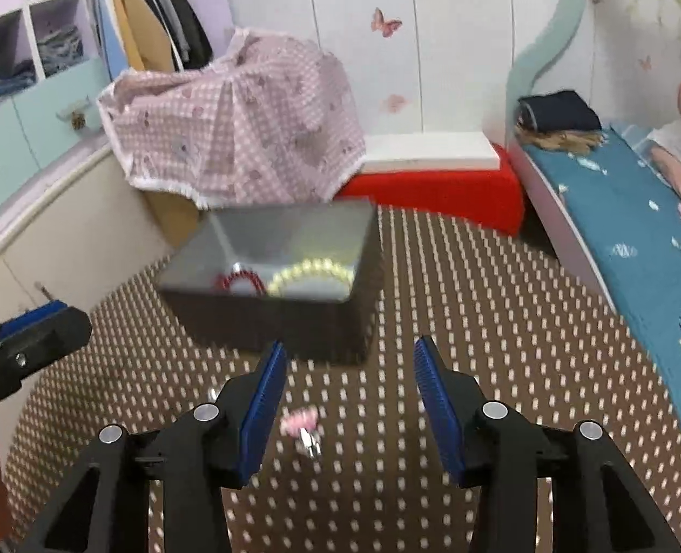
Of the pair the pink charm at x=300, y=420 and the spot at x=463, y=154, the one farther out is the spot at x=463, y=154.
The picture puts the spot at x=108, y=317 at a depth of 29 centimeters.
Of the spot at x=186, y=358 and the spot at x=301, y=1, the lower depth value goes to the spot at x=186, y=358.
